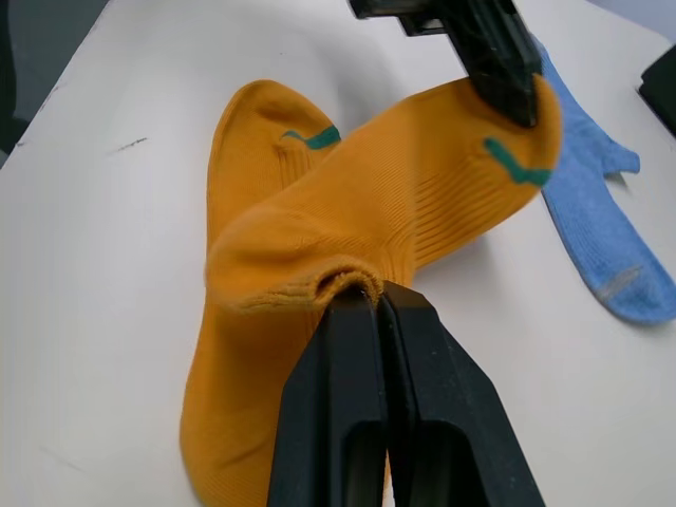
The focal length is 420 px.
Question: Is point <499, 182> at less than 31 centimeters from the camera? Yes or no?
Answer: Yes

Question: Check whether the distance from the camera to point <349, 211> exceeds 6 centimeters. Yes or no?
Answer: Yes

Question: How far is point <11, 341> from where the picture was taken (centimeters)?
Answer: 13.6 centimeters

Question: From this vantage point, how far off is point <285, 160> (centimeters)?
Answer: 21.4 centimeters

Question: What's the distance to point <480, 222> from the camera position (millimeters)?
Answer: 187 millimeters

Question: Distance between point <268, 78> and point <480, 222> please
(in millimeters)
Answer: 161 millimeters

